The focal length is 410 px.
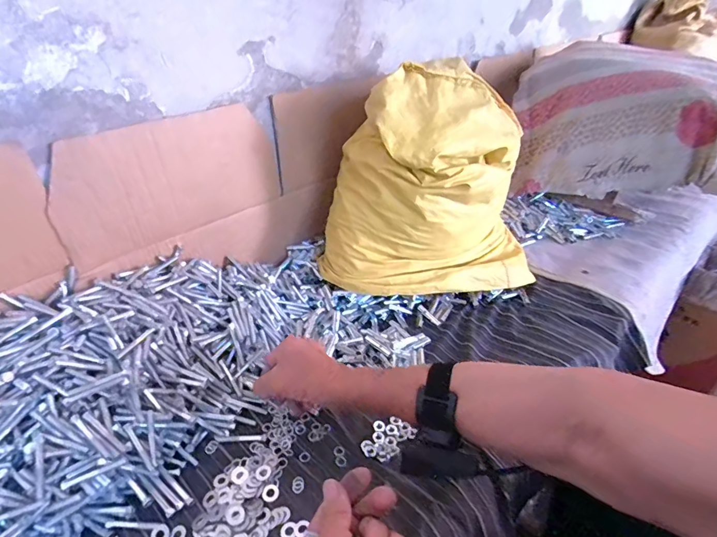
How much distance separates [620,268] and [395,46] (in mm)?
577

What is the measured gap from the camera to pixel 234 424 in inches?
19.67

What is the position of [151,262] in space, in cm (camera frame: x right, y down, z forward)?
(-29.3, -0.8, 58.2)

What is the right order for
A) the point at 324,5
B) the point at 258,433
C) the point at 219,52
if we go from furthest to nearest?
the point at 324,5 → the point at 219,52 → the point at 258,433

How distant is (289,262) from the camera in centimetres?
74.3

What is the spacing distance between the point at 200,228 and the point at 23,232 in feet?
0.69

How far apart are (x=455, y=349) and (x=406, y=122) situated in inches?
12.78

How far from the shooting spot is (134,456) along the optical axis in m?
0.43

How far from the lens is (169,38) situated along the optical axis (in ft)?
1.62

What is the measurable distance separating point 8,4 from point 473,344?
650 millimetres

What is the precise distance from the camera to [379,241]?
0.64 metres

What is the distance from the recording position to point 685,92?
0.78 metres

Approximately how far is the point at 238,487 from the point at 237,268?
33.1 centimetres

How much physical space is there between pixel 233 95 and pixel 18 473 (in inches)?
19.76

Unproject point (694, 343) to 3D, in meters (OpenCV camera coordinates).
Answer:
(0.831, 0.185, 1.019)

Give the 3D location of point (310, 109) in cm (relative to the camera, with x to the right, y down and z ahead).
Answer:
(-7.7, -25.8, 66.9)

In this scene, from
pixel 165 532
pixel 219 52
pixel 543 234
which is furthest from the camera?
pixel 543 234

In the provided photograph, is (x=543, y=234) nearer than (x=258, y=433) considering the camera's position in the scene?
No

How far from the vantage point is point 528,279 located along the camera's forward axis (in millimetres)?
705

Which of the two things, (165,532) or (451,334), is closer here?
(165,532)

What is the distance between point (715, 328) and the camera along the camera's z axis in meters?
0.97

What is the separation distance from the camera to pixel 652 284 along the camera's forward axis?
74.1 centimetres

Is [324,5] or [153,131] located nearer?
[153,131]
